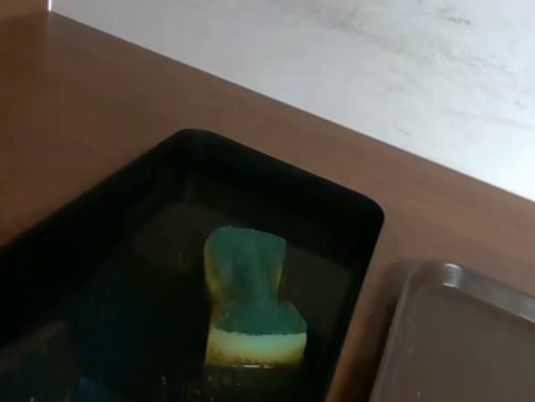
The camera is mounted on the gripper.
The black tray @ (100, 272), left or right of the fingertips, and how much? Tell me briefly.
Answer:
14.3 cm left, approximately.
Approach-axis distance from fingertips to the black tray, please. Tell me briefly.
Answer:
Roughly 18.4 cm ahead of the tips.
